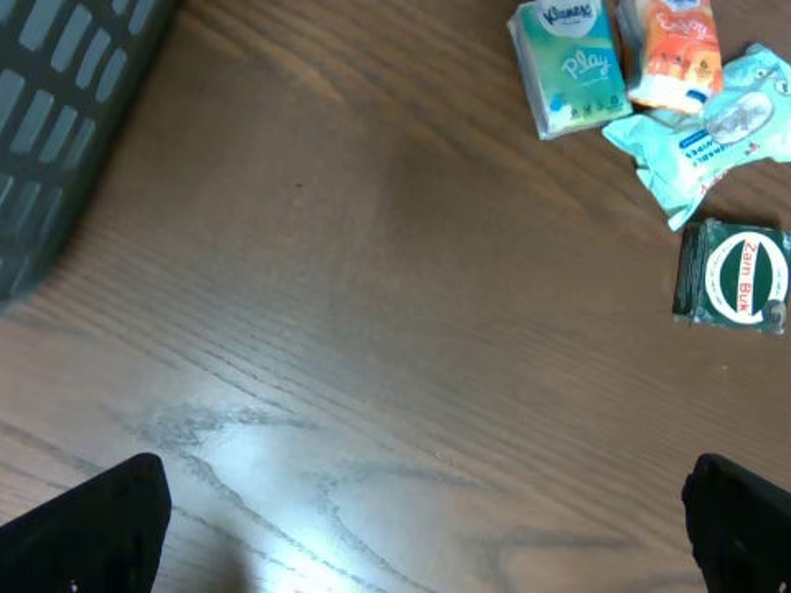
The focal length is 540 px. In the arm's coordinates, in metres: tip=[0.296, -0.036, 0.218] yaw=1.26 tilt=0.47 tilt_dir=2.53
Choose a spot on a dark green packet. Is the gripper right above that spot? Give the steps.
Dark green packet: at (739, 256)
Spot straight below the gripper: (365, 349)
Offset right in the image ≈ 0.223 m
Offset up in the image ≈ 0.057 m
Image right, in the arm's axes = (cos(yaw), sin(yaw)) = (cos(1.26), sin(1.26)) = (0.306, 0.952)
Image up, in the arm's axes = (-sin(yaw), cos(yaw)) = (-0.952, 0.306)
Move = offset right × image right + offset up × image up = 0.223 × (0.306, 0.952) + 0.057 × (-0.952, 0.306) = (0.014, 0.230) m
Target = tip + move = (0.296, -0.036) + (0.014, 0.230) = (0.310, 0.194) m
Length of the move = √(0.014² + 0.230²) = 0.230 m
Lined up (within 0.02 m)? 0.230 ≥ 0.02, so no
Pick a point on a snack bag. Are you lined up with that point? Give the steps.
Snack bag: at (757, 124)
Spot straight below the gripper: (365, 349)
Offset right in the image ≈ 0.222 m
Offset up in the image ≈ 0.132 m
Image right, in the arm's axes = (cos(yaw), sin(yaw)) = (cos(1.26), sin(1.26)) = (0.306, 0.952)
Image up, in the arm's axes = (-sin(yaw), cos(yaw)) = (-0.952, 0.306)
Move = offset right × image right + offset up × image up = 0.222 × (0.306, 0.952) + 0.132 × (-0.952, 0.306) = (-0.058, 0.252) m
Target = tip + move = (0.296, -0.036) + (-0.058, 0.252) = (0.238, 0.216) m
Length of the move = √((-0.058)² + 0.252²) = 0.259 m
Lined up (within 0.02 m)? 0.259 ≥ 0.02, so no
